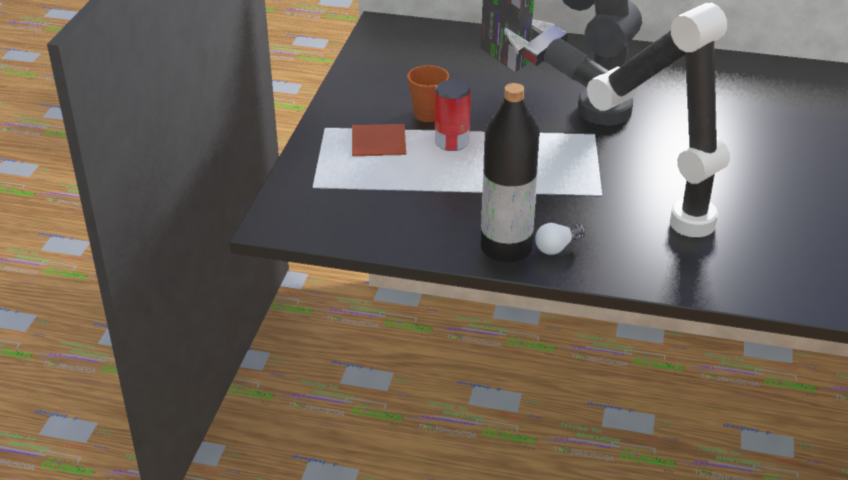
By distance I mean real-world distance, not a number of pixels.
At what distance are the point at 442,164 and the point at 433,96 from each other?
6.14 inches

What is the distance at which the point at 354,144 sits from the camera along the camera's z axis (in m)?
2.306

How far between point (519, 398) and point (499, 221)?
1028 mm

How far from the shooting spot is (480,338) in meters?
3.090

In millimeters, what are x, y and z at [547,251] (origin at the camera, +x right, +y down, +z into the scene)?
(207, 19, 2027)

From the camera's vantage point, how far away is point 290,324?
123.32 inches

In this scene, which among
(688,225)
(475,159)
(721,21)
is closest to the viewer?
(721,21)

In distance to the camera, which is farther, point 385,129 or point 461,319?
point 461,319

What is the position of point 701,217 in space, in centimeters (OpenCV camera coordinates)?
(47.5, -3.8, 207.4)

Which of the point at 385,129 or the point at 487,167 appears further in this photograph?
the point at 385,129

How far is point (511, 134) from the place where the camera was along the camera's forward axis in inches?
74.36

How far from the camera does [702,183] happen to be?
2.033 m

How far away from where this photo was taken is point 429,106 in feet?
7.717

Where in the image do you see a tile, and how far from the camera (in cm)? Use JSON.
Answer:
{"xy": [378, 140], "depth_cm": 231.7}

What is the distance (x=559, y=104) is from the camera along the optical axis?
95.73 inches

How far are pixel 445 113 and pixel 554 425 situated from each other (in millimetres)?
944

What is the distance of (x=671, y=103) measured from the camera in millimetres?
2434

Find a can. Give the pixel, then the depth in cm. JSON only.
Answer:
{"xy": [452, 115], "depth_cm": 224.2}

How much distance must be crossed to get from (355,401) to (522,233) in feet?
3.429
